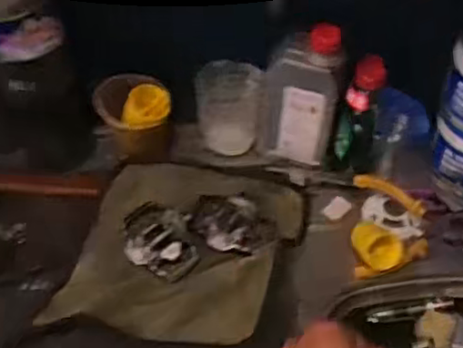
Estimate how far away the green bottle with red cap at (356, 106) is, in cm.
70.8
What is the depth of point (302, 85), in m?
0.690
